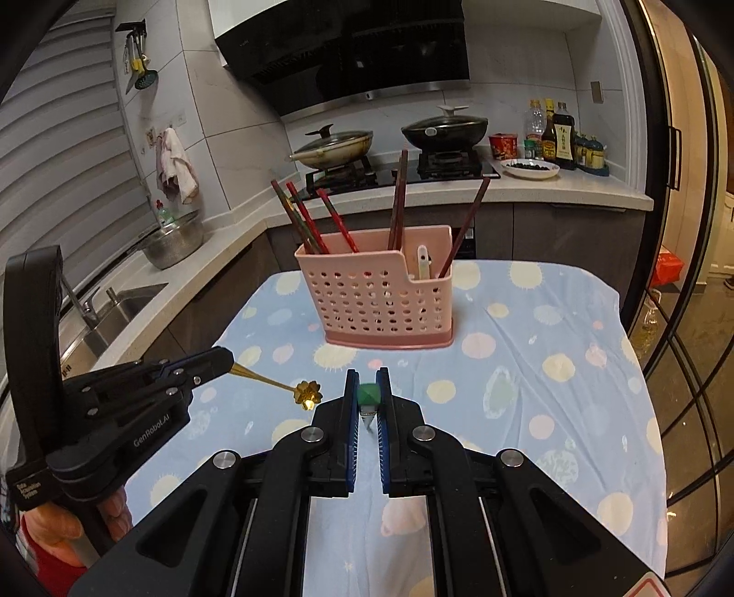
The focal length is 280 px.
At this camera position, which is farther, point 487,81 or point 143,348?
point 487,81

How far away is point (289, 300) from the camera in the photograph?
52.8cm

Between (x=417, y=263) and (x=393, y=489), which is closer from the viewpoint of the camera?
(x=393, y=489)

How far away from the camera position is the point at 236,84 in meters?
0.81

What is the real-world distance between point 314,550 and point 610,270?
3.546 feet

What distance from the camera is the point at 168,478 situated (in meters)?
0.26

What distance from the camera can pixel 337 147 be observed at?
0.89 metres

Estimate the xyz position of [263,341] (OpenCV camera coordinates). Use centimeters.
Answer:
(-17.5, 5.5, 44.7)

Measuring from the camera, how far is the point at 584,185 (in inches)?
24.64

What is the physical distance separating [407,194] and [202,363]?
724 millimetres

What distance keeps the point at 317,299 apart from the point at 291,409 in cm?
14.7

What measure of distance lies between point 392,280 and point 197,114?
0.96m

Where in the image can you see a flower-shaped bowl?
(307, 393)

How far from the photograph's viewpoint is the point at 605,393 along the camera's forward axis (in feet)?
0.79

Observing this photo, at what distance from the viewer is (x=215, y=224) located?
3.118ft

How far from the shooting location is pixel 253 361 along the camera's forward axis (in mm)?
414

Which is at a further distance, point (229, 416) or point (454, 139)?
point (454, 139)

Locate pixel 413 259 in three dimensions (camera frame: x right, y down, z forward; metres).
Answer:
(0.057, -0.064, 0.359)
